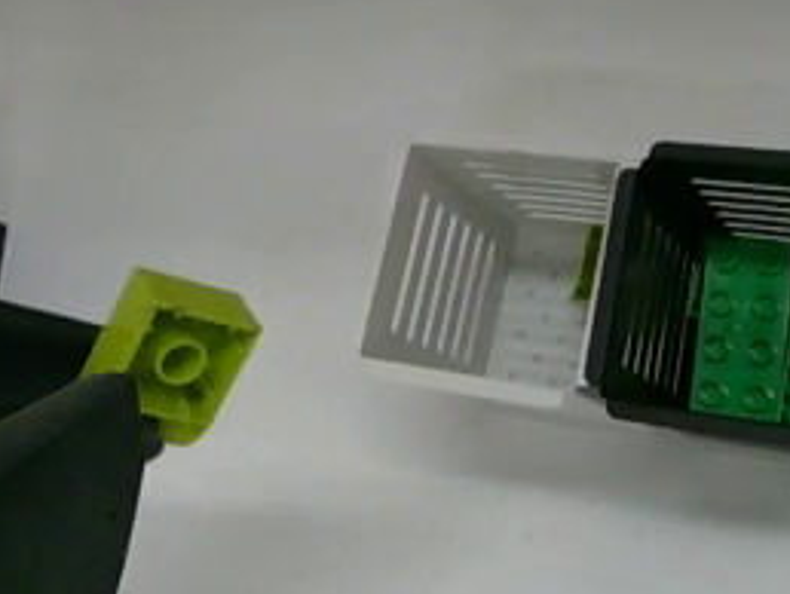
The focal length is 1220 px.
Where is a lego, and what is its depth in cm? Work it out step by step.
Pixel: (179, 335)
Edges: (107, 319), (232, 384)
Apparent size = sqrt((232 - 107)^2 + (384 - 319)^2) = 141 px
Actual size ≈ 3.6 cm
Distance = focal length * actual size / apparent size = 1220 * 3.6 / 141 = 31.1 cm
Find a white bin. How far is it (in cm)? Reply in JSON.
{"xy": [479, 304], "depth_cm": 47.4}
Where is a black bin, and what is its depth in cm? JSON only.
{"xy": [776, 218], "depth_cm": 40.3}
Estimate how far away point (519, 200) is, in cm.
45.3
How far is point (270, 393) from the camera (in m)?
0.524
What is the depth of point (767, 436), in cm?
34.0
